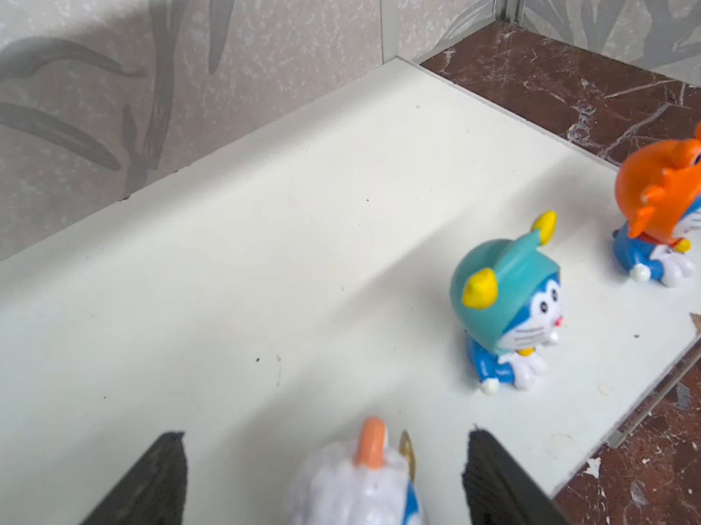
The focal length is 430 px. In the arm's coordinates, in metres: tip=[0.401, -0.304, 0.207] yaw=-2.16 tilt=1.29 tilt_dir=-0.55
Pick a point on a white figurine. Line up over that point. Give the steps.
White figurine: pixel (352, 513)
Where the gripper would land: (322, 459)
Gap right in the picture ≈ 0.007 m
Gap up in the picture ≈ -0.012 m
Picture right, in the arm's axes = (cos(yaw), sin(yaw)) = (cos(-2.16), sin(-2.16)) = (-0.556, -0.831)
Picture up, in the arm's axes = (-sin(yaw), cos(yaw)) = (0.831, -0.556)
Move = gap right × picture right + gap up × picture up = 0.007 × (-0.556, -0.831) + (-0.012) × (0.831, -0.556) = (-0.014, 0.001) m
Goal = tip + move = (0.401, -0.304) + (-0.014, 0.001) = (0.387, -0.303) m
Length of the move = √((-0.014)² + 0.001²) = 0.014 m
Lined up already (within 0.02 m)? 0.014 < 0.02, so yes
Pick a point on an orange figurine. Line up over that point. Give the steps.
Orange figurine: pixel (670, 201)
Where the gripper would land: (322, 459)
Gap right in the picture ≈ 0.101 m
Gap up in the picture ≈ 0.056 m
Picture right, in the arm's axes = (cos(yaw), sin(yaw)) = (cos(-2.16), sin(-2.16)) = (-0.556, -0.831)
Picture up, in the arm's axes = (-sin(yaw), cos(yaw)) = (0.831, -0.556)
Move = gap right × picture right + gap up × picture up = 0.101 × (-0.556, -0.831) + 0.056 × (0.831, -0.556) = (-0.010, -0.115) m
Goal = tip + move = (0.401, -0.304) + (-0.010, -0.115) = (0.391, -0.419) m
Length of the move = √((-0.010)² + (-0.115)²) = 0.115 m
Lined up already (within 0.02 m)? 0.115 ≥ 0.02, so no
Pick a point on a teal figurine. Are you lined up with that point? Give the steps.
Teal figurine: pixel (507, 307)
Where the gripper would land: (322, 459)
Gap right in the picture ≈ 0.047 m
Gap up in the picture ≈ 0.027 m
Picture right, in the arm's axes = (cos(yaw), sin(yaw)) = (cos(-2.16), sin(-2.16)) = (-0.556, -0.831)
Picture up, in the arm's axes = (-sin(yaw), cos(yaw)) = (0.831, -0.556)
Move = gap right × picture right + gap up × picture up = 0.047 × (-0.556, -0.831) + 0.027 × (0.831, -0.556) = (-0.004, -0.054) m
Goal = tip + move = (0.401, -0.304) + (-0.004, -0.054) = (0.397, -0.358) m
Length of the move = √((-0.004)² + (-0.054)²) = 0.054 m
Lined up (within 0.02 m)? 0.054 ≥ 0.02, so no
